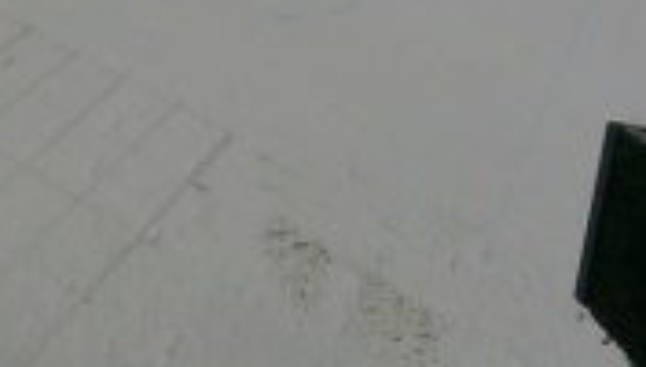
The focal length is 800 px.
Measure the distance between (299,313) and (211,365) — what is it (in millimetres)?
27

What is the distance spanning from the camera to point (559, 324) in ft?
0.71

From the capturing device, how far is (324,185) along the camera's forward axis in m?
0.23

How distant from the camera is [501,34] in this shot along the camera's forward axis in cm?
30.2

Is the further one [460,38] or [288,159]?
[460,38]

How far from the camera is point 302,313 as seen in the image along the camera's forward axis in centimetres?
20.0

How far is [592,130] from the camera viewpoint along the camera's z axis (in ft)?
0.90

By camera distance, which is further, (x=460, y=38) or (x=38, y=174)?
(x=460, y=38)

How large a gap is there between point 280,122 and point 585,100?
0.11 m

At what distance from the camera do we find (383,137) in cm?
25.0

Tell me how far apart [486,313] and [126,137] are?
0.11 metres

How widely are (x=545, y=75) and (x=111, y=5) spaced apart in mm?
149

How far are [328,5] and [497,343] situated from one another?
13.8cm

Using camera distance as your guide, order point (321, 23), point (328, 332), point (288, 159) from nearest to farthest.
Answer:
point (328, 332)
point (288, 159)
point (321, 23)

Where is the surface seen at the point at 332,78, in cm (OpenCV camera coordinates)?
(0.2, -3.4, 26.4)

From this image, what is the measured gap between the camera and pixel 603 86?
0.959 feet

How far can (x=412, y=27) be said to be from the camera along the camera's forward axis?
29.3cm

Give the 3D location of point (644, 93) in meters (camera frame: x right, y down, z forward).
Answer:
(0.105, -0.031, 0.295)

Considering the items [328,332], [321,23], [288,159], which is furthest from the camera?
[321,23]

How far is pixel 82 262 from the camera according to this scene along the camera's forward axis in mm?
192

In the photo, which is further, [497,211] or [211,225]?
[497,211]

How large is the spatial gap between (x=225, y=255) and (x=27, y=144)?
0.07 meters

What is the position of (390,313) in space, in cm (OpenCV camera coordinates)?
(1.5, 3.2, 20.6)
